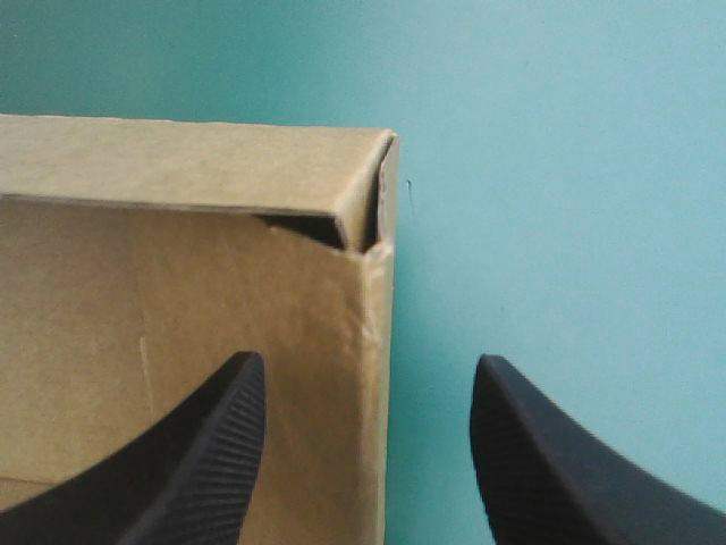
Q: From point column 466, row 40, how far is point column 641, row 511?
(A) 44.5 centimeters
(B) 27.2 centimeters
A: B
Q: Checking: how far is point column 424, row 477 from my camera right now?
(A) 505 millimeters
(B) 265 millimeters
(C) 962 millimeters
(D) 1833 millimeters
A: B
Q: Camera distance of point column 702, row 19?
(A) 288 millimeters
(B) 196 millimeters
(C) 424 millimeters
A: A
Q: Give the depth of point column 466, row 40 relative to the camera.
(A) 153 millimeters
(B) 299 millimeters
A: B
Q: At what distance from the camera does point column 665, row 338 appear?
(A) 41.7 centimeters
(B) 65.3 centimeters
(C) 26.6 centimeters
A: C
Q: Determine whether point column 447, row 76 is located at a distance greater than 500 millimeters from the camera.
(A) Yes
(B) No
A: B
